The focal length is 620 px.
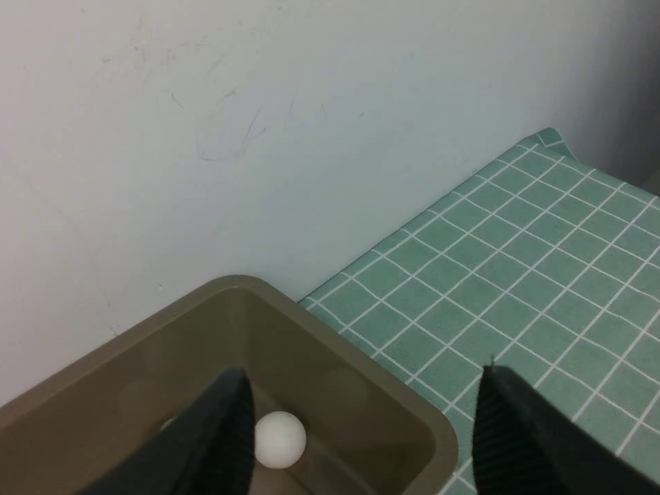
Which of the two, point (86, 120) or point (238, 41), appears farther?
point (238, 41)

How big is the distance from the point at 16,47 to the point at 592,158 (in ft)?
3.088

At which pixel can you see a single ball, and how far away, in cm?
[280, 439], 43.9 cm

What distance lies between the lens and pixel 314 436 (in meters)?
0.476

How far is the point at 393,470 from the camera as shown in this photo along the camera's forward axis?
0.421 meters

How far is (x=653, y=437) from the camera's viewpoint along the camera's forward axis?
0.497m

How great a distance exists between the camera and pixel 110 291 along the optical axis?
1.391 feet

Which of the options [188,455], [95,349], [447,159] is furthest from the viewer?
[447,159]

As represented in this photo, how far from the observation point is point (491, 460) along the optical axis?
0.343 ft

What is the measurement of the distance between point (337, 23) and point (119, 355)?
10.85 inches

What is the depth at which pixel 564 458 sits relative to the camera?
81 millimetres

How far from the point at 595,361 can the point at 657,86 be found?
2.396ft

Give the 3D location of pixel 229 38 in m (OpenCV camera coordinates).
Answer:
(-0.060, -0.127, 0.382)

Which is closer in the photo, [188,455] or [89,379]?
[188,455]

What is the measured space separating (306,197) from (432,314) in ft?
0.583

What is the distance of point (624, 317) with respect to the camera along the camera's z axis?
0.602 metres

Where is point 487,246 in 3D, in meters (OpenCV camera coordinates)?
(0.174, -0.001, 0.680)

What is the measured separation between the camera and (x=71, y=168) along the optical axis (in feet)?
1.160
